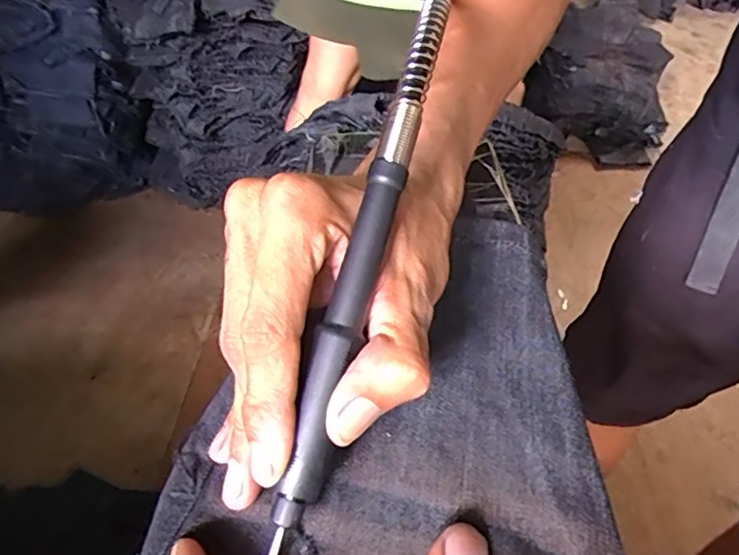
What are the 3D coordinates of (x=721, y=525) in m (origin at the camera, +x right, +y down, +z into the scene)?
(0.674, 0.475, 1.153)

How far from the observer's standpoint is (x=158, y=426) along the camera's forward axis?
4.081 feet

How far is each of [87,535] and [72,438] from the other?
0.260 meters

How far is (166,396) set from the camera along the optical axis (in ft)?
4.258

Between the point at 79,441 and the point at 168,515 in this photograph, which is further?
the point at 79,441

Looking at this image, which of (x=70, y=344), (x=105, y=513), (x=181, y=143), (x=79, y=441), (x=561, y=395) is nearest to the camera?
(x=561, y=395)

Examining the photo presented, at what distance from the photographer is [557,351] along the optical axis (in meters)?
0.262

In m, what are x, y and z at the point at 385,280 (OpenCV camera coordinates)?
(0.006, 0.001, 0.217)

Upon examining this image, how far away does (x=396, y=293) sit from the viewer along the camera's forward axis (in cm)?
21.4

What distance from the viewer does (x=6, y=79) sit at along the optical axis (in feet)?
4.872

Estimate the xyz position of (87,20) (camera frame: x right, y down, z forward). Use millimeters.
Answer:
(-707, -642, 1482)

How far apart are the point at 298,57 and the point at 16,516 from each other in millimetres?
1140

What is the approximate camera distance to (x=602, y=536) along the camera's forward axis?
207 millimetres

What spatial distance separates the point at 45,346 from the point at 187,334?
33.9 cm

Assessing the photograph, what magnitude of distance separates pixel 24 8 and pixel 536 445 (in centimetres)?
164.2

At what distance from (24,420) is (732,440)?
1.466m

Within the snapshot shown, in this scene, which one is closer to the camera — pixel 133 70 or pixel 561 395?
pixel 561 395

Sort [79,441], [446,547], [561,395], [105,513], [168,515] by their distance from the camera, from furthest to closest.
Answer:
[79,441] → [105,513] → [561,395] → [168,515] → [446,547]

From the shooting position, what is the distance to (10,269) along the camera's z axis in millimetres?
1574

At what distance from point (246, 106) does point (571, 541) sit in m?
1.412

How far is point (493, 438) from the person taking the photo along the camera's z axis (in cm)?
23.3

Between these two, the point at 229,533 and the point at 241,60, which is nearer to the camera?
the point at 229,533

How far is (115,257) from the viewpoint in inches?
62.22
